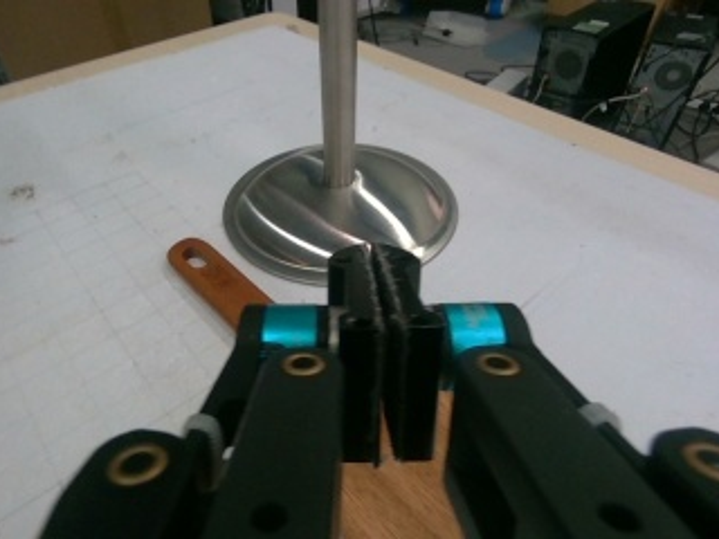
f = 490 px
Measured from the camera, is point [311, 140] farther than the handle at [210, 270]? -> Yes
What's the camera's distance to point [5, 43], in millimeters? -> 1543 mm
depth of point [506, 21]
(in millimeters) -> 2668 mm
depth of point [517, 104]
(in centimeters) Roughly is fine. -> 45 cm
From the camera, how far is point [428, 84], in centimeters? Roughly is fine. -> 46 cm
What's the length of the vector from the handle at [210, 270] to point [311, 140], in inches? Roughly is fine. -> 7 in
